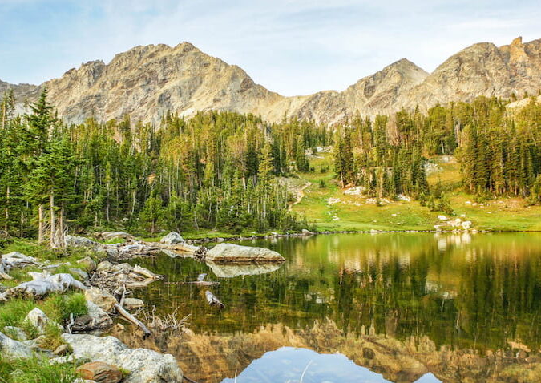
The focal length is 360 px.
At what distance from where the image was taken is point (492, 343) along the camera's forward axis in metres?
14.3

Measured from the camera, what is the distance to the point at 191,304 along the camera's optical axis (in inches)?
853

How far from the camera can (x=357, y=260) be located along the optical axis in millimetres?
41620

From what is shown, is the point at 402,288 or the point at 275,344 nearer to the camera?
the point at 275,344

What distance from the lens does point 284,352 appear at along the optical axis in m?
14.3

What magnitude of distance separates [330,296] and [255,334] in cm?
865

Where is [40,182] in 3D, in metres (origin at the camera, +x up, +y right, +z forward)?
(0.76, -20.34, 33.09)

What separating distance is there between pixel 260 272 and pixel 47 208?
2064 centimetres

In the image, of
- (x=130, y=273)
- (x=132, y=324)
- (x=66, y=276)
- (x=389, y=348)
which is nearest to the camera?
(x=389, y=348)

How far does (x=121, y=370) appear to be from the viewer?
34.1 feet

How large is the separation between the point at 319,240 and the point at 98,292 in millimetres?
51700

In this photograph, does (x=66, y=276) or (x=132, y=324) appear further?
(x=66, y=276)

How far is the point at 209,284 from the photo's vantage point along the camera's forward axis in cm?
2778

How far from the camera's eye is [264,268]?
37.5 m

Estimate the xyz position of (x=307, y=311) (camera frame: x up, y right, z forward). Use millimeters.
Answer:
(-6700, 2070, 19950)

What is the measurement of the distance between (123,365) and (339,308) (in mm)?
12579

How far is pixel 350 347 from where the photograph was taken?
14.6m

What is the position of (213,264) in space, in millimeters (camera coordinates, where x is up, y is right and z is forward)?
(-8315, -6433, 41375)

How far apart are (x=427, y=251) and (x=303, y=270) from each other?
2225cm

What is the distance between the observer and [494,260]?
38821 millimetres

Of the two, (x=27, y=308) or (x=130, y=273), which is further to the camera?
(x=130, y=273)

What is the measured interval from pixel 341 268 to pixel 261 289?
12544 millimetres

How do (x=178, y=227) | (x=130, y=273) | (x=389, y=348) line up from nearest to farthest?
(x=389, y=348), (x=130, y=273), (x=178, y=227)
